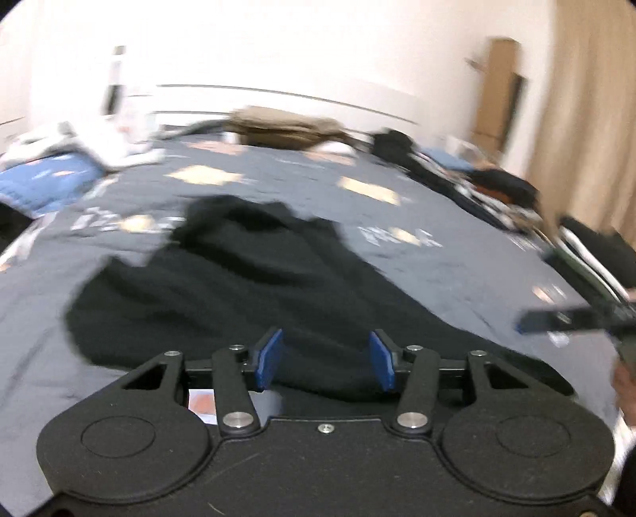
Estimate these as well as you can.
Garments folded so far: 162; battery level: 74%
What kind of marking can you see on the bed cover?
Pale printed shapes and white lettering
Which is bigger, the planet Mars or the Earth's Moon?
Mars
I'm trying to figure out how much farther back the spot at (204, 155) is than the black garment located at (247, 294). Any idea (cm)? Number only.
69.7
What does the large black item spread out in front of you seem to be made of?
Fabric
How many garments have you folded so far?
I have folded 162 garments so far.
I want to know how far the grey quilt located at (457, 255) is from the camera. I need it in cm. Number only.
61.0
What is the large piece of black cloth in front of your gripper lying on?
The bed
